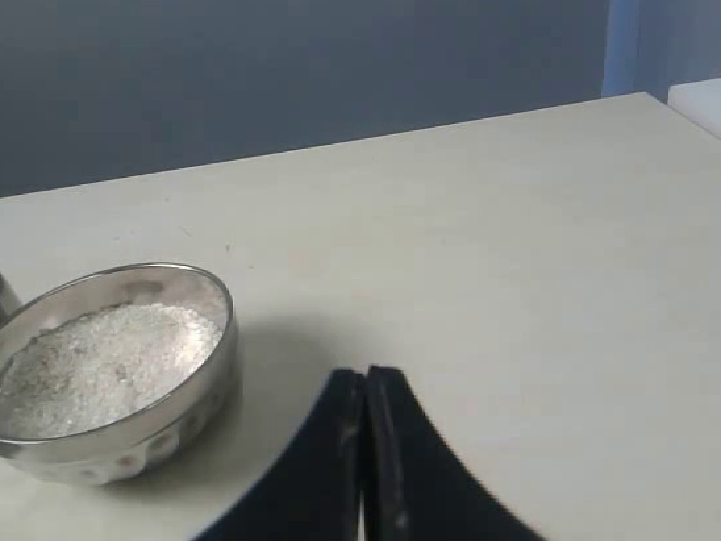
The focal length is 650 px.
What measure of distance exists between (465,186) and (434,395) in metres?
0.26

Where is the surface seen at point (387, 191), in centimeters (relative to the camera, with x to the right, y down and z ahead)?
(2.5, -7.3, 59.3)

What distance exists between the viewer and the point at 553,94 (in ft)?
3.17

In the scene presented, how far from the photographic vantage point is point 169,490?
0.35 meters

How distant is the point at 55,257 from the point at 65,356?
0.23 metres

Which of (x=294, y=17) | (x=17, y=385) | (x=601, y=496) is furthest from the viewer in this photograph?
(x=294, y=17)

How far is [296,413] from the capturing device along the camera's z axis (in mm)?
378

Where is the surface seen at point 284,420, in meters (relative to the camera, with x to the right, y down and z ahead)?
(-0.043, 0.085, 0.376)

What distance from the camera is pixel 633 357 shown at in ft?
1.24

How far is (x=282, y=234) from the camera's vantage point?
55.2 centimetres

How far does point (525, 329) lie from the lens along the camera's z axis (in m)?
0.41

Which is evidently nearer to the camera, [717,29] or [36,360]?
[36,360]

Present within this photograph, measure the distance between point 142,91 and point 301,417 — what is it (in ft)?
2.11

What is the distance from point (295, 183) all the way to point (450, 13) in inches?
16.14

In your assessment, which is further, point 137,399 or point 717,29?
point 717,29

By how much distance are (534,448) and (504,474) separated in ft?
0.07

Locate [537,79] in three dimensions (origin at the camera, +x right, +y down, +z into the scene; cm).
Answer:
(26.2, -28.3, 94.9)

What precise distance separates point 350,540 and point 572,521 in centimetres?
26.6

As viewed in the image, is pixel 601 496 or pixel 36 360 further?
pixel 36 360

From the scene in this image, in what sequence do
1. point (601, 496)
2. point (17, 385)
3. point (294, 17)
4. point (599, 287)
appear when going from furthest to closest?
point (294, 17) → point (599, 287) → point (17, 385) → point (601, 496)

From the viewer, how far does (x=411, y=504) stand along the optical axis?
0.07 m

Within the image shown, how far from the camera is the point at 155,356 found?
375mm

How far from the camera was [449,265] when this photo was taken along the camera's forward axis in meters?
0.48
